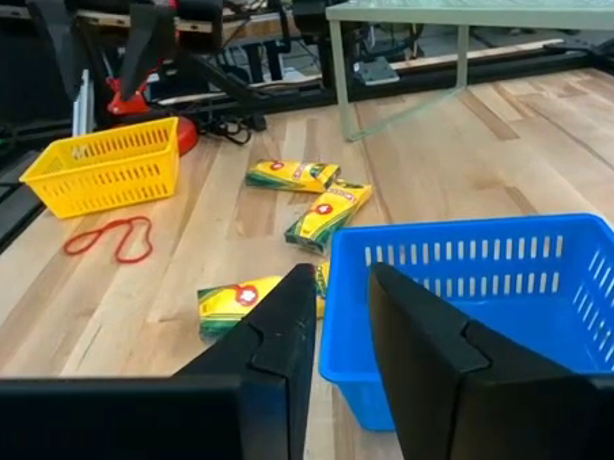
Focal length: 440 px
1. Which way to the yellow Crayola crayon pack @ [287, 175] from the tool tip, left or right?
Left.
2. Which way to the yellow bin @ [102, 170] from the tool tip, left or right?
Left.
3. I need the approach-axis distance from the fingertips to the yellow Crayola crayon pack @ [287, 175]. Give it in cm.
Approx. 33.7 centimeters.
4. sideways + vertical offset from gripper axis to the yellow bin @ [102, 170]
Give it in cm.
Left 22.0 centimeters / down 6.2 centimeters.
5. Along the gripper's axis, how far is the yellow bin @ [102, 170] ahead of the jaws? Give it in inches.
Approx. 13.1 inches.
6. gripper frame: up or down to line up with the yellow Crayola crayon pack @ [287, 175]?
Down.
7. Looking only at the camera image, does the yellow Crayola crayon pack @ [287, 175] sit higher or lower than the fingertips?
Higher.
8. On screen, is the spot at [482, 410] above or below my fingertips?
Below.
